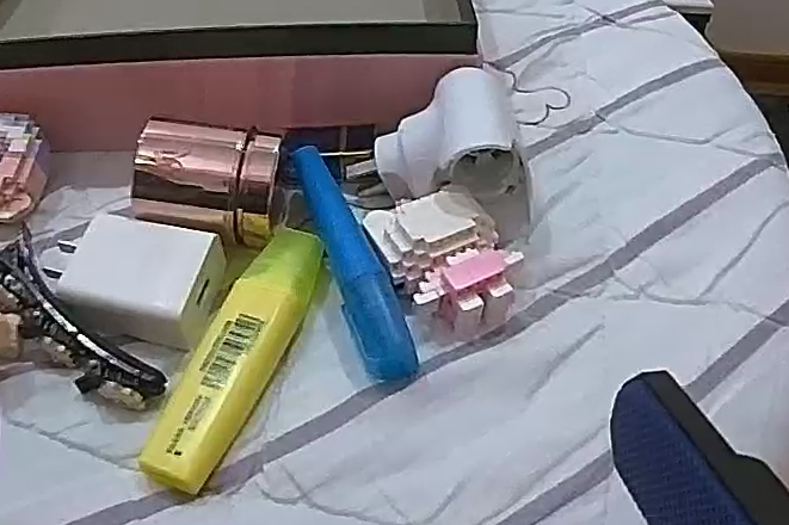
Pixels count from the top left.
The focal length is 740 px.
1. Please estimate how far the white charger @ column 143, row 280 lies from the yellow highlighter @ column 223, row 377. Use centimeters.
around 4.7cm
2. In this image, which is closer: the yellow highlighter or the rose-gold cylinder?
the yellow highlighter
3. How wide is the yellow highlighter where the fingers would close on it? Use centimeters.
around 2.6cm
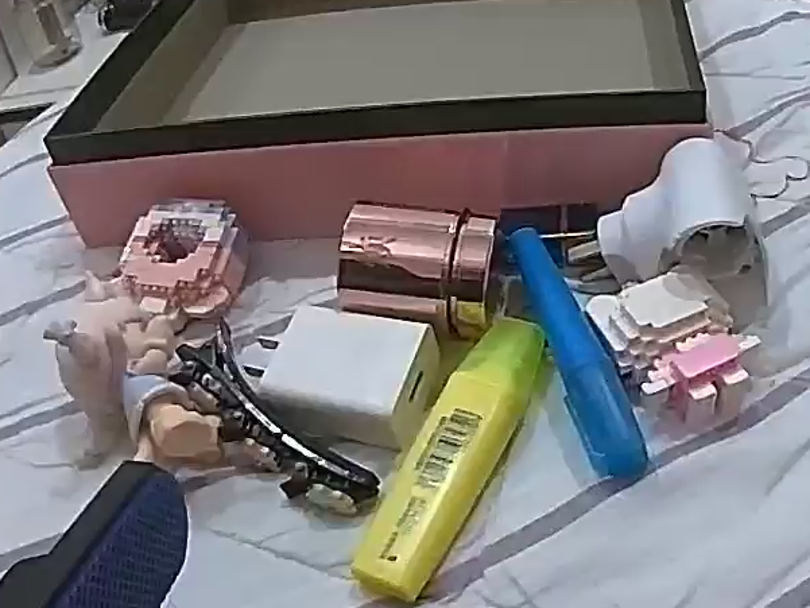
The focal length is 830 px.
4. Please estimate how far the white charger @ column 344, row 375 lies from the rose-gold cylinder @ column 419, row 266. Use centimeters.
around 4.4cm
